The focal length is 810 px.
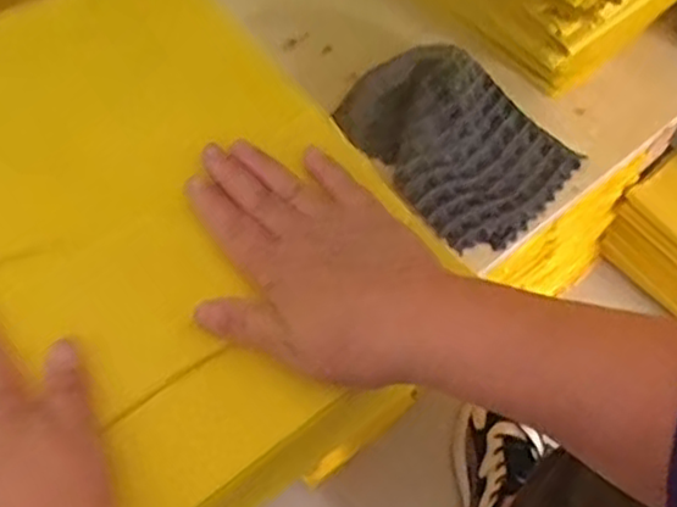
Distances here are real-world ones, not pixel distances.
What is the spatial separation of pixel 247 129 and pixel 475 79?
0.173 metres

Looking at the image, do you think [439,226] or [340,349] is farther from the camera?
[439,226]

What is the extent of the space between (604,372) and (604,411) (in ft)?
0.051

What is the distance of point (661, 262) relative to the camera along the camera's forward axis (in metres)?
0.907

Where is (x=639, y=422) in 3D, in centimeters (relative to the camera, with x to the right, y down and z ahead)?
(11.5, 6.5, 30.8)

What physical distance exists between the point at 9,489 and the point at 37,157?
0.194 meters

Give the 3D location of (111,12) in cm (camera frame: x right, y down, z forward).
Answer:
(-12.4, -13.1, 44.6)

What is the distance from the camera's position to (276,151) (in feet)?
1.447

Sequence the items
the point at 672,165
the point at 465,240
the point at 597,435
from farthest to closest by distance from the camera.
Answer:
the point at 672,165
the point at 465,240
the point at 597,435

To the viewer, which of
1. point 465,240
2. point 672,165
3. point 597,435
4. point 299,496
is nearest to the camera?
point 597,435

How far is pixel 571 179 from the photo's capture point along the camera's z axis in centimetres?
52.2

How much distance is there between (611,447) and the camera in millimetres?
317

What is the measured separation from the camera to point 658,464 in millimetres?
306

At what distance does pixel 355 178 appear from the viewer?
1.410ft

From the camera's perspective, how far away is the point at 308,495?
81.5 cm

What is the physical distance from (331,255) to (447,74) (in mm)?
200

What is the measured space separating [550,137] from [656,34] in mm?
129

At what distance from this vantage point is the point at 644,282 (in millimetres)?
939

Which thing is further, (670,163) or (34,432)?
(670,163)

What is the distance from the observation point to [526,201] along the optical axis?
50.9cm

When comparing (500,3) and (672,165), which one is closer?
(500,3)

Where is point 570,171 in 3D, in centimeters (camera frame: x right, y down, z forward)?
(15.0, -5.3, 52.4)

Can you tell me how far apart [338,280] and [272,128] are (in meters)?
0.115
